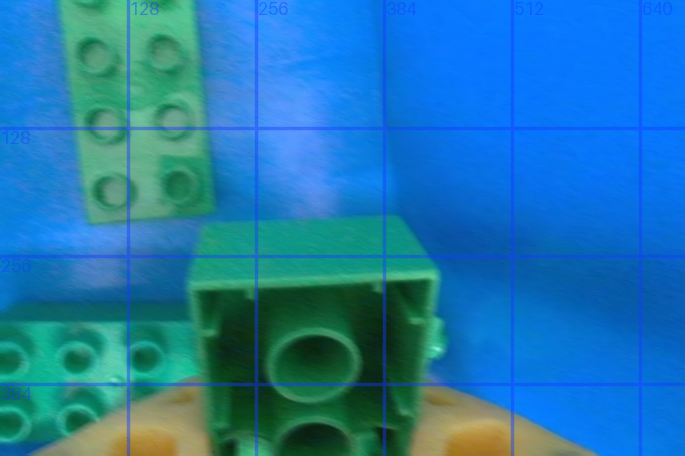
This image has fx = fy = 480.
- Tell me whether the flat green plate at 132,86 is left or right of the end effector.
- Left.
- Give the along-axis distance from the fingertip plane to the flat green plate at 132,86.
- 5.0 cm.
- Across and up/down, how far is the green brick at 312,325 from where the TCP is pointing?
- 0.1 cm right and 3.1 cm up.
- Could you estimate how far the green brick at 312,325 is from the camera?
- 6.7 cm.
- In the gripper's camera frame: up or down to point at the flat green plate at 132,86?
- Up.
